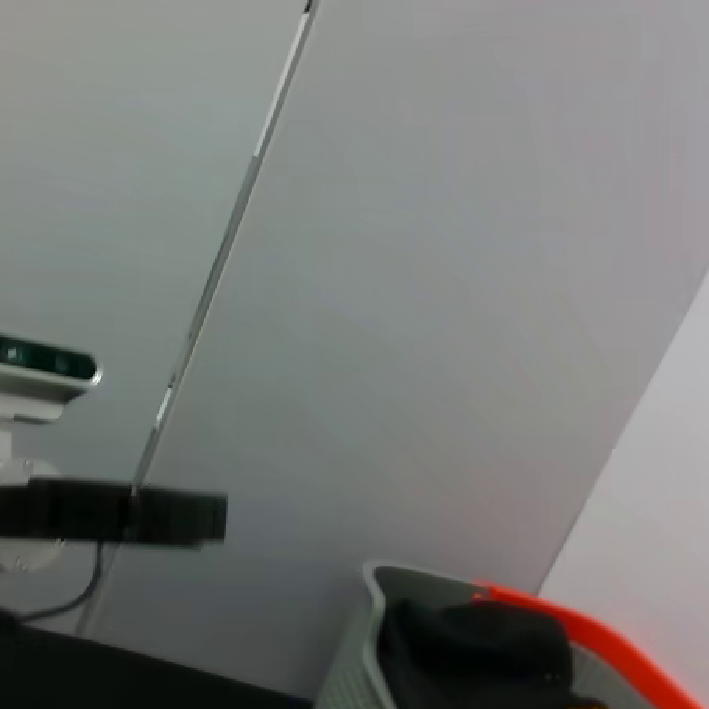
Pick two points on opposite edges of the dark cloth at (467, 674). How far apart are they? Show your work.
Actual span ≈ 12.8 cm
Edge pixels: (384, 674), (572, 674)
Span in pixels = 572 − 384 = 188 px
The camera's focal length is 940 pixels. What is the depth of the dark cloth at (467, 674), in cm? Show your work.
Distance = focal length × actual span ÷ span in pixels = 940 × 12.8 ÷ 188 = 64.0 cm
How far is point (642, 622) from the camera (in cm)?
77.3
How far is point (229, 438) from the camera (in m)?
0.794
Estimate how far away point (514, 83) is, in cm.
72.5
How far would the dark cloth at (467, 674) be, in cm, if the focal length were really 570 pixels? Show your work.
Distance = focal length × actual span ÷ span in pixels = 570 × 12.8 ÷ 188 = 38.8 cm
